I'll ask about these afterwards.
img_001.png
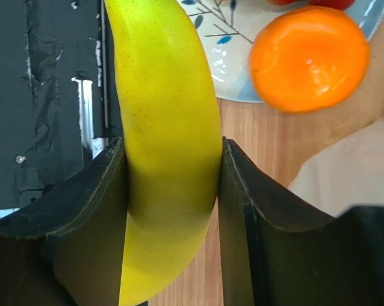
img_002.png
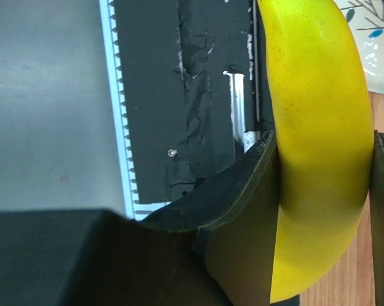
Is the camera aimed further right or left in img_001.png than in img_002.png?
Right
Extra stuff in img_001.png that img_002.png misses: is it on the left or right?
Right
